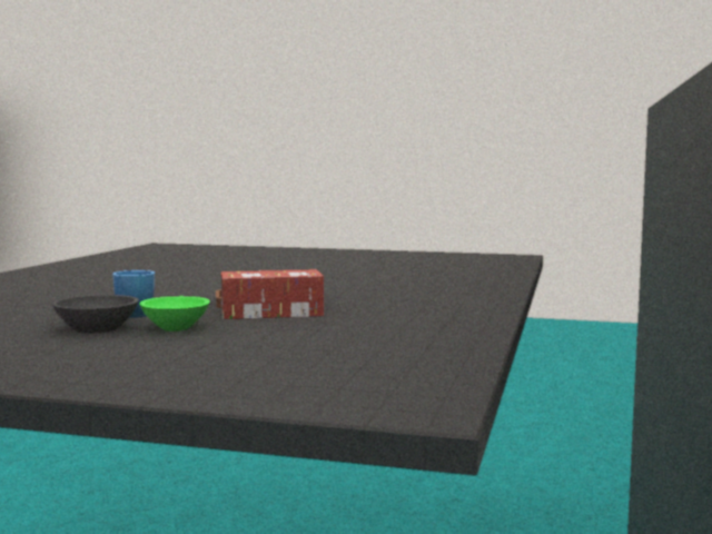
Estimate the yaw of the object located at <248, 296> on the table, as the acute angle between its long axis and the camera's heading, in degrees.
79
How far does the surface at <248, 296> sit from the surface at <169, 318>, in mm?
127
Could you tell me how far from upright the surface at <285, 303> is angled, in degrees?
0
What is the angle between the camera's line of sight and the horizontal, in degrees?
7
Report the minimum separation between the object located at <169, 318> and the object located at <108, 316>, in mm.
4
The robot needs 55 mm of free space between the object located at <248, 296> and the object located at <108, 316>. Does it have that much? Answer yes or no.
yes
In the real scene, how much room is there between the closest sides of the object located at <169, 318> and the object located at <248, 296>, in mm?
36
